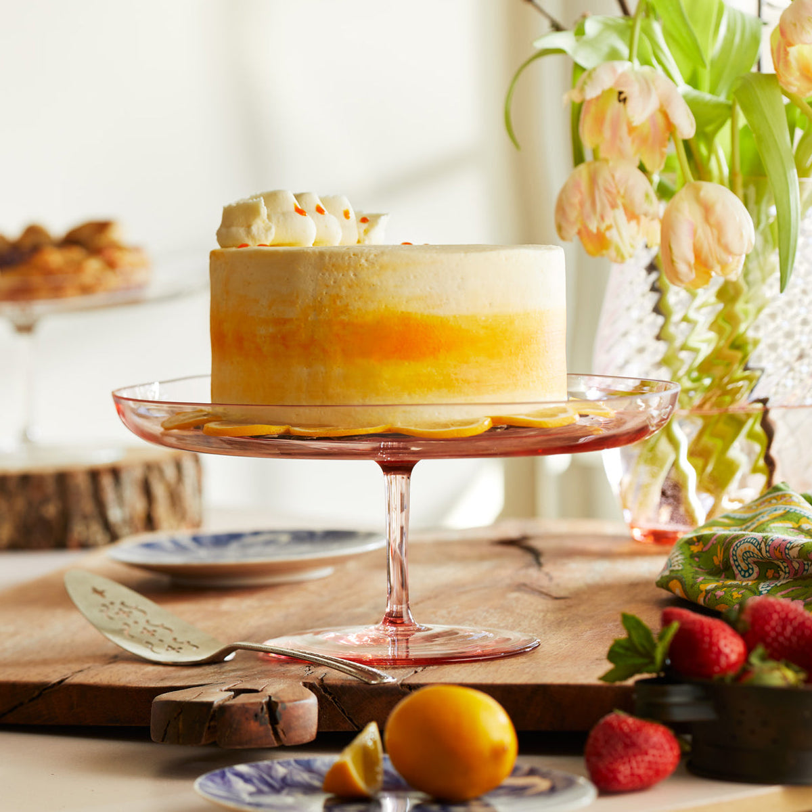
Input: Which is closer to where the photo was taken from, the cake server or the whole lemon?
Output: The whole lemon
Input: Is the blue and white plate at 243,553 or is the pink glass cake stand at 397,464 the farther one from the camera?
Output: The blue and white plate
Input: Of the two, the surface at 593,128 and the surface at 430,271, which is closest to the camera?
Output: The surface at 430,271
